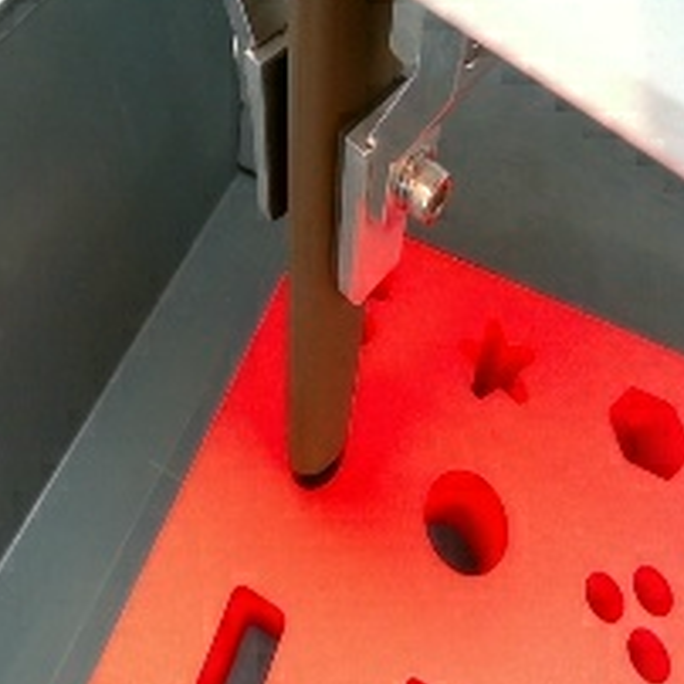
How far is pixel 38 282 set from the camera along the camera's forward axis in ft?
0.847

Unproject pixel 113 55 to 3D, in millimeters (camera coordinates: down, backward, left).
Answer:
(-118, -277, 125)

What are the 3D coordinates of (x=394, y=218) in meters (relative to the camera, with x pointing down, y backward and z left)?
(-0.023, -0.132, -0.013)

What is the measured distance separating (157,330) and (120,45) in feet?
0.414

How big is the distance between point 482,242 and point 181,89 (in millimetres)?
207

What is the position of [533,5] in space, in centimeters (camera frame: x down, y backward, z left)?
(-3.1, -6.6, -2.4)

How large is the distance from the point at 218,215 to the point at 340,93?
271mm

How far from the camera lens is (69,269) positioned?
0.273 meters

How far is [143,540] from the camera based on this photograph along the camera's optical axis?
268mm

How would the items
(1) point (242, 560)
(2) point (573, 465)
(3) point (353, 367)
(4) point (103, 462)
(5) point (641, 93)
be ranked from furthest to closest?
(4) point (103, 462)
(2) point (573, 465)
(1) point (242, 560)
(3) point (353, 367)
(5) point (641, 93)

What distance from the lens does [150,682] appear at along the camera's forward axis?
0.641 feet

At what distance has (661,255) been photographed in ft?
1.051

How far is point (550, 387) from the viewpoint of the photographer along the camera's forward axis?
0.261 meters

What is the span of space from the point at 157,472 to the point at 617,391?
23.7cm

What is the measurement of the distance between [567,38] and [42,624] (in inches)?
11.14

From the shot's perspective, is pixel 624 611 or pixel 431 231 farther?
pixel 431 231

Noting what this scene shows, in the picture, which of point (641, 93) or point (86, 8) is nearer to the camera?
point (641, 93)

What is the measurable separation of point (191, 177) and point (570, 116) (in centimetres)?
23.9

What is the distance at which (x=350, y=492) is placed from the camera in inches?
9.18

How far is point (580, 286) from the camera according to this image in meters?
0.335

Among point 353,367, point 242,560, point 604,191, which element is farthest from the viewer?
point 604,191

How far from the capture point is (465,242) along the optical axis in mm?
352

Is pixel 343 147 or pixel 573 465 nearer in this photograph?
pixel 343 147
